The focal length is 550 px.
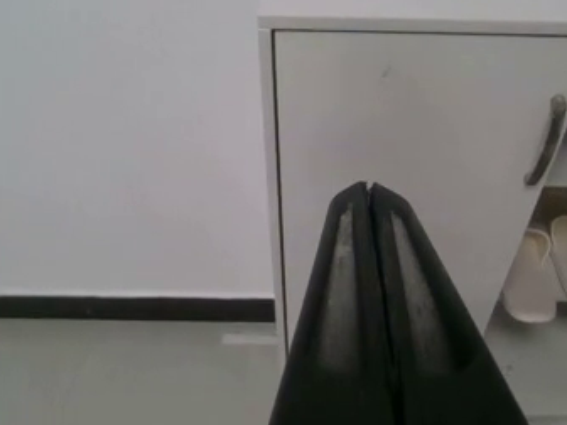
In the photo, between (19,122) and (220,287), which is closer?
(19,122)

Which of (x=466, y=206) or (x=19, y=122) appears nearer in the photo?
(x=466, y=206)

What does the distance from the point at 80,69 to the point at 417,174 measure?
0.493 m

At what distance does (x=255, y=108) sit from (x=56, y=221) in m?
0.416

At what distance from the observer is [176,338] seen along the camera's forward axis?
1102 millimetres

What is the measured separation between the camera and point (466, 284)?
598 mm

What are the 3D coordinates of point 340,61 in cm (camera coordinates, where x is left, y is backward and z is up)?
(-4.2, -41.0, 11.1)

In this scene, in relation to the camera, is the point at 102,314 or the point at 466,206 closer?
the point at 466,206

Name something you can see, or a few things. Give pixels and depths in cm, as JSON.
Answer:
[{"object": "closed door", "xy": [429, 152], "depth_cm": 47.1}]

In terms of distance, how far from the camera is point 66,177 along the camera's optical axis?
2.910 feet

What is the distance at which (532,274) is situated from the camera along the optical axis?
747 mm

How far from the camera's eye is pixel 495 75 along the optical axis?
1.371 ft

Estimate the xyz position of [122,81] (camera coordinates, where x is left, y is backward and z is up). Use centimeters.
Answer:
(21.3, -76.1, 17.4)

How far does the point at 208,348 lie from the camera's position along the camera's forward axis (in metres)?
1.086

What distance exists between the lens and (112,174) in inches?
34.52

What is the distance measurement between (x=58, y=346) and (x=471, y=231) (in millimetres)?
870

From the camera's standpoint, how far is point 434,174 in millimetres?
488

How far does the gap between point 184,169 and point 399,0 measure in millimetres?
521
